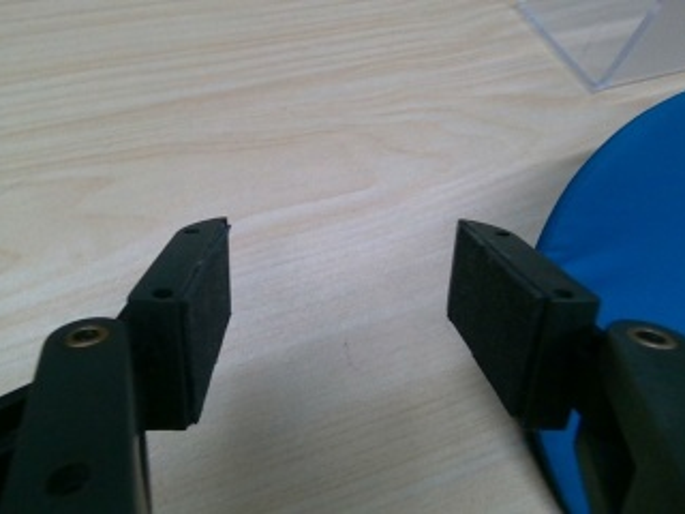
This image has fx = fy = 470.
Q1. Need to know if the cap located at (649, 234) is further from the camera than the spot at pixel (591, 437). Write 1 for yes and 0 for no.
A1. 1

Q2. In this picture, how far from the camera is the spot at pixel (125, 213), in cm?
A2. 14.7 cm

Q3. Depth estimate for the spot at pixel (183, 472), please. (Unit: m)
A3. 0.112 m

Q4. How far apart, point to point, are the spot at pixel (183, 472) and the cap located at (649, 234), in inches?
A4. 5.4 in

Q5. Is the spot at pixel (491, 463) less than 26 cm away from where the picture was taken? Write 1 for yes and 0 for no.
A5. 1

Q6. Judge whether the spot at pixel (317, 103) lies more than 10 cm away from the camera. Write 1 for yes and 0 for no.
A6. 1

